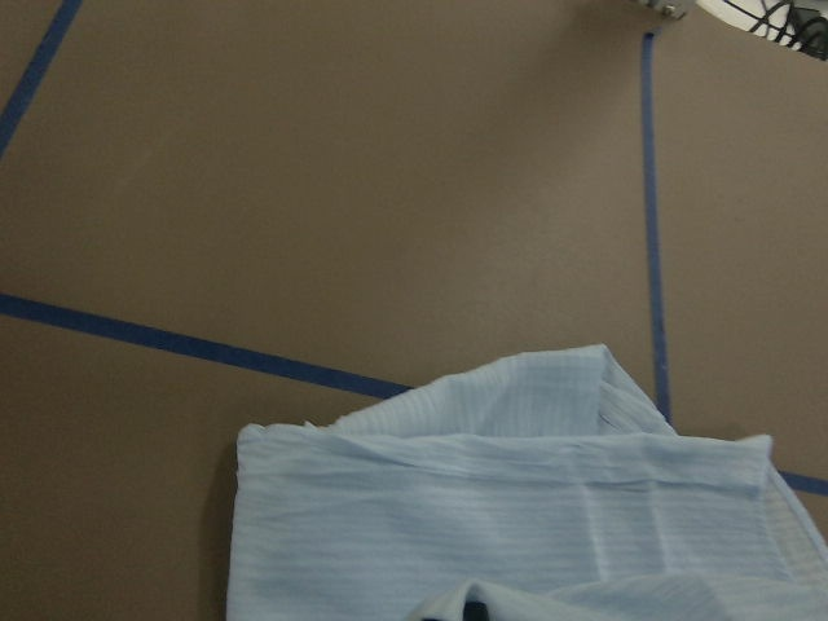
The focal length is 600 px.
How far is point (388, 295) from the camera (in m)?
0.347
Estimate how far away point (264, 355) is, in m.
0.315
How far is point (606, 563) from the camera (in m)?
0.318
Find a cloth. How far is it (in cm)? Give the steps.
Position in the image: (527, 472)
Edge pixels: (510, 357), (528, 594)
Size in the image = sqrt((528 - 510)**2 + (594 - 357)**2) = 238 px
Actual size ~ 12.3 cm
Distance from the camera = focal length * actual size / size in the image = 600 * 12.3 / 238 = 31.0 cm
